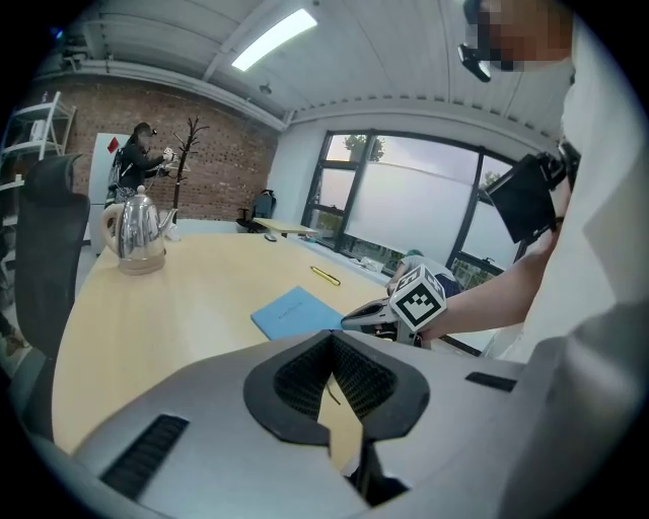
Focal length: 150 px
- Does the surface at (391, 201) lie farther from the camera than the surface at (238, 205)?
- No.
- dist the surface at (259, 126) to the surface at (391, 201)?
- 3.14m.
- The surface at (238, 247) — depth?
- 0.66m.
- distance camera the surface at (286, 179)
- 2.99m.
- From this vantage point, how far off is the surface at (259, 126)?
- 2.50m.
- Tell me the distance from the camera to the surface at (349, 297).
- 0.54m.
